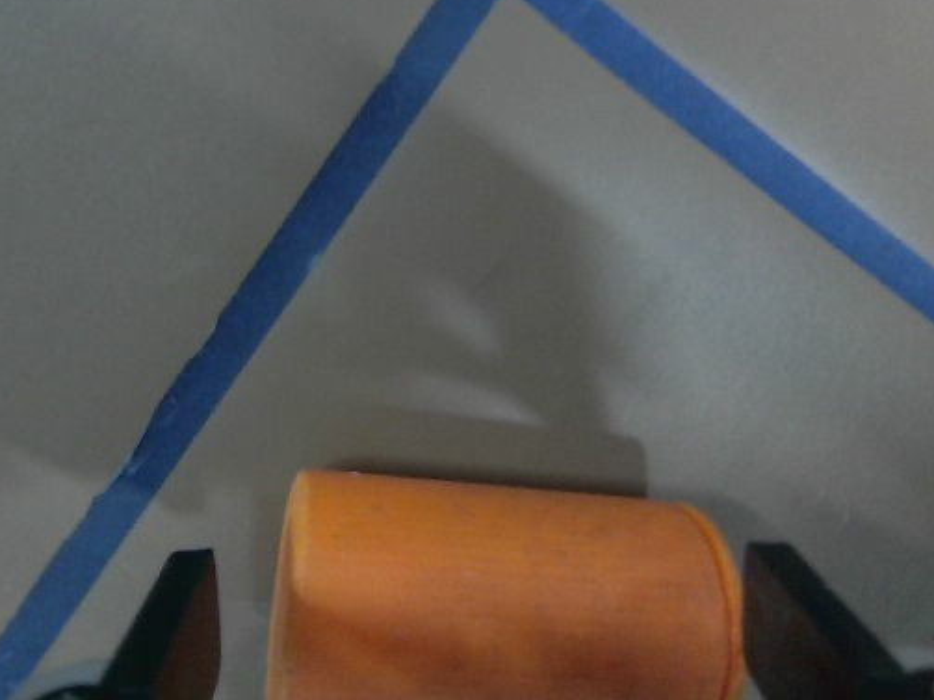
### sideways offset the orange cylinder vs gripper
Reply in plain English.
Compared with the fingertips, the orange cylinder sits off to the side by 0.3 in left.

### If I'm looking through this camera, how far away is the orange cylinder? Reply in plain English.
The orange cylinder lies at roughly 5.7 in from the camera.

